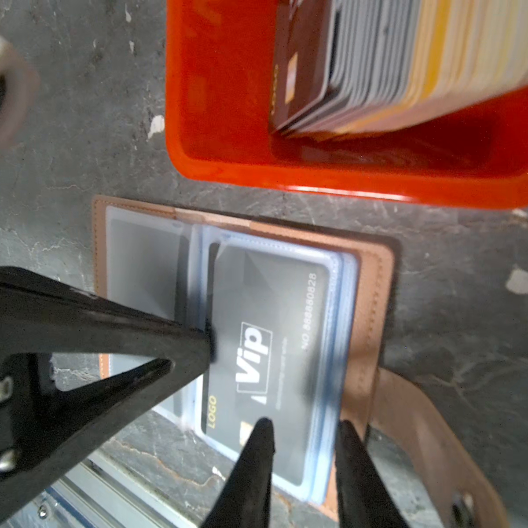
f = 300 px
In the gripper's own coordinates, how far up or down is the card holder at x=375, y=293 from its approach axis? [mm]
For the arm to point straight at the card holder at x=375, y=293, its up/down shift in the gripper's frame is 35 millimeters up.
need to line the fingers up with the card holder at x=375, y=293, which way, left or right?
That's right.
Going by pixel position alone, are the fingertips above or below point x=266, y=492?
In the frame, the fingertips are above point x=266, y=492.
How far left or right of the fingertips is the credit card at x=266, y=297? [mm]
Roughly 14 millimeters to the left for the credit card at x=266, y=297.
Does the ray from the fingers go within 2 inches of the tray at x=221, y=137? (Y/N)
N
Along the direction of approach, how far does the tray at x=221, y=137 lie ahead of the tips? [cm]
Estimated 3.8 centimeters.
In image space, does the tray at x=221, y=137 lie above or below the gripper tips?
In the image, the tray at x=221, y=137 is above the gripper tips.
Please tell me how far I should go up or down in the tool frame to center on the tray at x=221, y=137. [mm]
In the end effector's frame, the vertical correction needed to align with the tray at x=221, y=137 is 79 millimeters up.
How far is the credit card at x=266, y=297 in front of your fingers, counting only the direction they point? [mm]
37 millimeters ahead.
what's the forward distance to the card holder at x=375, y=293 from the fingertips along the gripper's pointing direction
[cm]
2.3 centimeters in the pointing direction.
